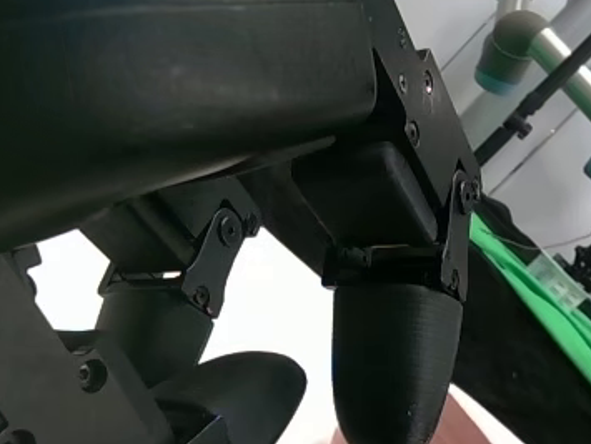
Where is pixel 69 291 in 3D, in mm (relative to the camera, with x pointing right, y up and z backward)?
(-112, -36, -347)

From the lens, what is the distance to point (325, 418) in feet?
1.391

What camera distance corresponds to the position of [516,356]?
990mm

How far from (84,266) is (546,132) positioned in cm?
182.8

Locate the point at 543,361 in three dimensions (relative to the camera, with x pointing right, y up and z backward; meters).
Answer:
(0.390, -0.219, -0.985)

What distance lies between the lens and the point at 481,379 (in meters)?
1.005

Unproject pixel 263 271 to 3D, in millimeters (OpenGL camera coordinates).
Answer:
(-26, -43, -572)

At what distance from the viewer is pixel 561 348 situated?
97.7 cm

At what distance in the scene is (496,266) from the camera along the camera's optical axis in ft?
3.224

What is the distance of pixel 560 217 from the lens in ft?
6.574

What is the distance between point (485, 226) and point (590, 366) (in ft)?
1.001

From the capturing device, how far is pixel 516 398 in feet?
3.280

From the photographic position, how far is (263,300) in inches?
20.53

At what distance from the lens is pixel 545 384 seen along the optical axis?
990 mm
